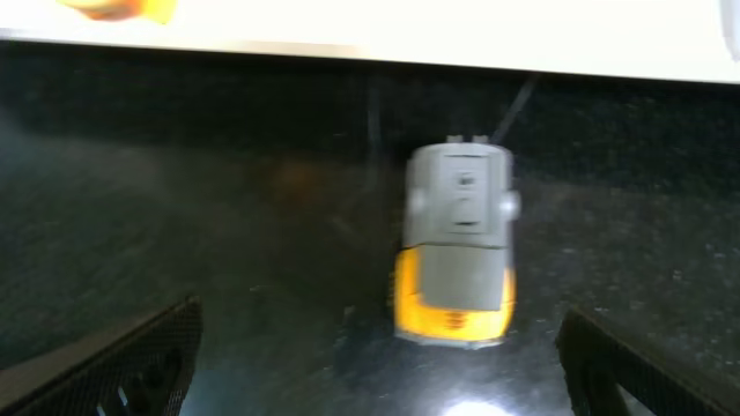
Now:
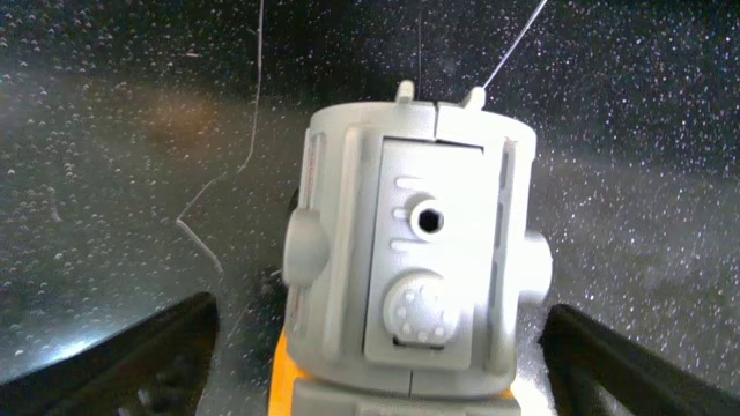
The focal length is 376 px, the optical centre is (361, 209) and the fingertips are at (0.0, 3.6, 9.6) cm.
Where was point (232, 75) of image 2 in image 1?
[357, 144]
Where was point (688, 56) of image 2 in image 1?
[609, 118]
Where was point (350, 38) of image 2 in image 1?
[422, 123]
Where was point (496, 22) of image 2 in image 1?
[498, 109]
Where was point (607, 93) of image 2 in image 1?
[564, 140]
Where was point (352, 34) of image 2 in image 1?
[423, 120]
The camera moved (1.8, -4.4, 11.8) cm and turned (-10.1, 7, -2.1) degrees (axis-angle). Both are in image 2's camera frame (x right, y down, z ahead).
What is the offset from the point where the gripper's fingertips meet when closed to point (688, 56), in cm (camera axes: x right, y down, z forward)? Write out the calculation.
In image 1: (609, 118)
Lens distortion: small
With the camera's turn undone = (609, 118) rotated by (10.1, -7, 2.1) degrees = (563, 62)
Parallax in x = 563 - 688 = -125 px
Pixels from centre = 563 - 361 = 202 px
Depth = (focal length · move right - pixels from centre · move ahead) / parallax = (376 · 1.8 - 202 · 11.8) / (-125) = (676.8 - 2383.6) / (-125) = -1706.8 / (-125) = 13.7 cm
Right of the camera ≈ 12.1 cm
Down from the camera ≈ -5.6 cm
Offset = (right, down, depth) - fingertips = (12.1, -5.6, 13.7) - (0.0, 3.6, 9.6) = (12.1, -9.2, 4.1) cm
Would the fingertips close on that exact spot? no
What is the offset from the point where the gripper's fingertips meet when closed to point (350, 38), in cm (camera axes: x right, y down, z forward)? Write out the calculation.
In image 1: (422, 123)
Lens distortion: small
With the camera's turn undone = (422, 123) rotated by (10.1, -7, 2.1) degrees = (382, 53)
Parallax in x = 382 - 350 = 32 px
Pixels from centre = 382 - 361 = 21 px
Depth = (focal length · move right - pixels from centre · move ahead) / parallax = (376 · 1.8 - 21 · 11.8) / 32 = (676.8 - 247.8) / 32 = 429 / 32 = 13.4 cm
Right of the camera = (x - centre x) · depth / focal length = (350 - 361) · 13.4 / 376 = -0.4 cm
Down from the camera = (y - centre y) · depth / focal length = (38 - 209) · 13.4 / 376 = -6.1 cm
Offset = (right, down, depth) - fingertips = (-0.4, -6.1, 13.4) - (0.0, 3.6, 9.6) = (-0.4, -9.7, 3.8) cm
Would the fingertips close on that exact spot? no
